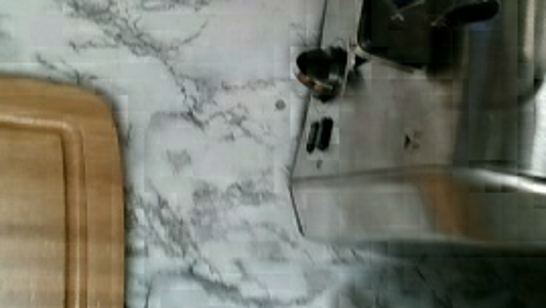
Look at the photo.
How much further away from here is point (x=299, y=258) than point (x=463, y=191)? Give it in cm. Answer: 15.0
